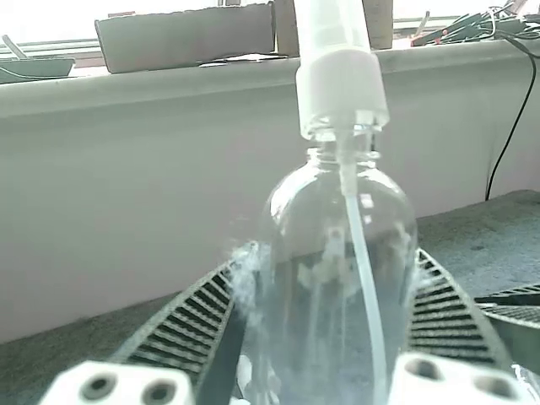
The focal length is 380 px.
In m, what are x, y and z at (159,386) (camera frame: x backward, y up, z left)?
(-0.077, -0.037, 0.022)

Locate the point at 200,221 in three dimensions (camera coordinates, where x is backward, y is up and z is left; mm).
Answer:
(-483, -25, 88)

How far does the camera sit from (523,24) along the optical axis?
23.12 inches

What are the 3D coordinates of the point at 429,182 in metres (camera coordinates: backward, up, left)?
(-0.613, 0.031, -0.257)

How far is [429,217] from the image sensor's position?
62.6cm

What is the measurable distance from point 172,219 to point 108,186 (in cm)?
8.3

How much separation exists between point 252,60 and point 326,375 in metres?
0.376

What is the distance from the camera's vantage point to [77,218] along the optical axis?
42.8 cm

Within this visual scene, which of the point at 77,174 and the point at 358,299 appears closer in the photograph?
the point at 358,299

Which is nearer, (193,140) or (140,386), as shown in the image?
(140,386)

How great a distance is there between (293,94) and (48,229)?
0.329 metres

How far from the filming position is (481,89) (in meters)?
0.611

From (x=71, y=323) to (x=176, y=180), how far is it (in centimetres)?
20.9

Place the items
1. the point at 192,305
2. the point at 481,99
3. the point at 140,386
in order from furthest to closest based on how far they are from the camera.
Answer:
the point at 481,99, the point at 192,305, the point at 140,386

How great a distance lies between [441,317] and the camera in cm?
9.5

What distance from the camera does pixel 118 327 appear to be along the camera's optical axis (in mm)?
430

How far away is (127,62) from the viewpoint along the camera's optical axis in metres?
0.390

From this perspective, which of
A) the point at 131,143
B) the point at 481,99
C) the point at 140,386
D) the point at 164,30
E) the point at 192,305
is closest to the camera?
the point at 140,386

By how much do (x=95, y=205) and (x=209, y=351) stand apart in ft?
1.269

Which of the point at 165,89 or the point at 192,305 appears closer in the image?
the point at 192,305

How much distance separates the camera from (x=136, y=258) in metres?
0.463

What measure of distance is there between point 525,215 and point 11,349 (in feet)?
2.322

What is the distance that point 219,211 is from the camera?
1.606 ft
